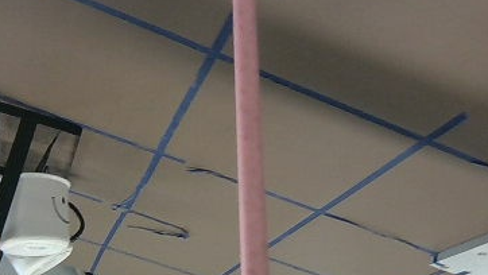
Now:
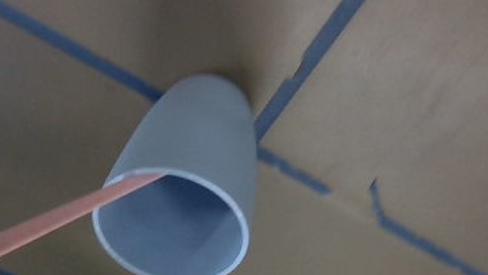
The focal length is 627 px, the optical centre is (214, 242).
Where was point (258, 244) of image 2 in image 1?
out of view
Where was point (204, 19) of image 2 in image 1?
out of view
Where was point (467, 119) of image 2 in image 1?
out of view
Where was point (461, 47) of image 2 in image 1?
out of view
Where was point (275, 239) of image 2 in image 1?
out of view
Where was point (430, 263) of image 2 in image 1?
out of view
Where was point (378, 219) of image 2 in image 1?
out of view
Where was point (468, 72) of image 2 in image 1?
out of view
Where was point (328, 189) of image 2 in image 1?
out of view
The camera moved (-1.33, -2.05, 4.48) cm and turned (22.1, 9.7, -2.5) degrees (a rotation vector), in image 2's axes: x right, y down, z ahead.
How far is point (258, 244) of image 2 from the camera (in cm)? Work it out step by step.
Same point in image 1: out of view, so can't triangulate
Estimated depth ≈ 45.8 cm
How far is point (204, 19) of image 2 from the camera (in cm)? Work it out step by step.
Same point in image 1: out of view, so can't triangulate
Estimated depth ≈ 33.9 cm
